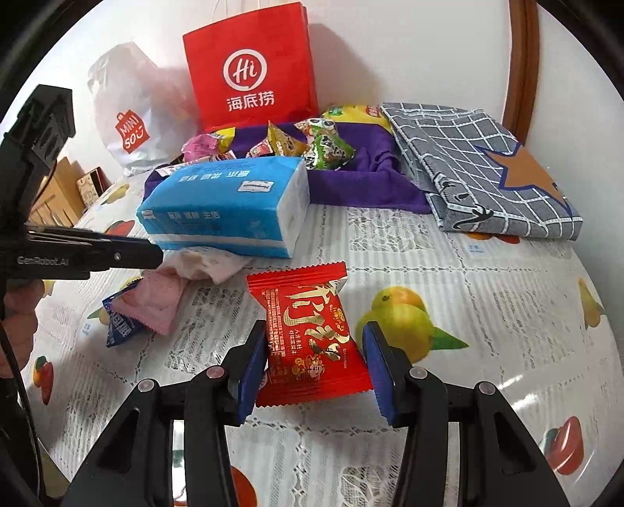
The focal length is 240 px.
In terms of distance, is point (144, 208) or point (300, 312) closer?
point (300, 312)

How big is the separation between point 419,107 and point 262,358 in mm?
496

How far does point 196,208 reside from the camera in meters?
0.17

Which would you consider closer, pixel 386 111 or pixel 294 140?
pixel 294 140

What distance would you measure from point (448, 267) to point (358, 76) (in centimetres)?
44.5

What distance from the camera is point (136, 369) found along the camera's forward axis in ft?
0.42

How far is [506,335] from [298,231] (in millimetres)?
194

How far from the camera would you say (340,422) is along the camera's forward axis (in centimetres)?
11.0

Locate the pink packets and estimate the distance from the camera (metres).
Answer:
(156,300), 0.147 metres

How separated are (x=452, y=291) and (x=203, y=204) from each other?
20.5 cm

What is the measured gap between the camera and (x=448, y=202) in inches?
7.20

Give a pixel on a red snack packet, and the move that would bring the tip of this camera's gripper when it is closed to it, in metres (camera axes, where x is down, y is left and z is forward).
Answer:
(308, 335), offset (-0.006, 0.005, -0.027)

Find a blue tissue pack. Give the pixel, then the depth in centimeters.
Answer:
[230,203], 16.4 centimeters

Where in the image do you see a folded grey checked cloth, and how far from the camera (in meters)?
[480, 168], 0.264 meters

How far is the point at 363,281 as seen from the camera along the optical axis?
0.18 m

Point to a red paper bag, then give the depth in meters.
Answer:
[254, 66], 0.297 meters

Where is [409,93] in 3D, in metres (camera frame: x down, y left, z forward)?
(-0.371, -0.200, 0.392)

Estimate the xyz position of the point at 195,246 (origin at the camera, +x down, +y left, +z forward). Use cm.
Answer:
(-1.7, 11.2, 20.2)

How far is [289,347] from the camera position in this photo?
0.10 meters

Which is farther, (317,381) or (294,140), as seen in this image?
(294,140)

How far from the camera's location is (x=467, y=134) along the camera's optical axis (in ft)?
1.05

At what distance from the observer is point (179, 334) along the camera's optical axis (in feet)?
0.50

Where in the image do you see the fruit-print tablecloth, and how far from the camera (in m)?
[488, 312], 0.147 m
